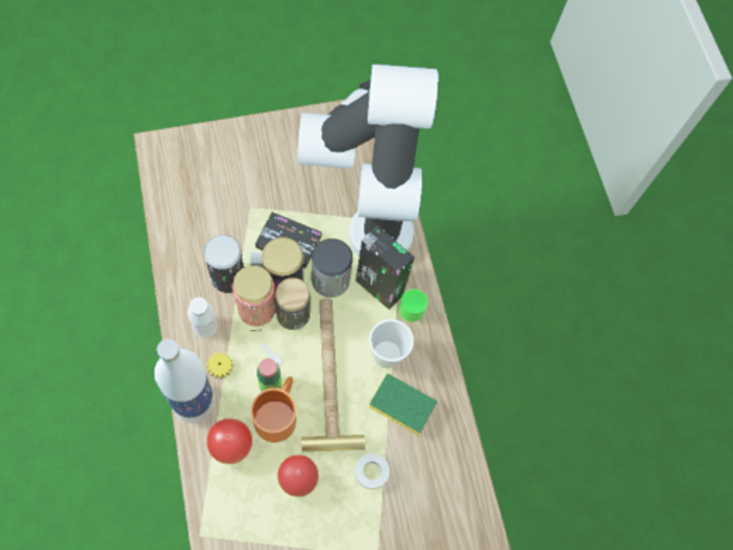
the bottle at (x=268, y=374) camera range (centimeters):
136
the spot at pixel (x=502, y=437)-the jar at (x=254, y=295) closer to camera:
jar at (x=254, y=295)
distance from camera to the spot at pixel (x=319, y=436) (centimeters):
141
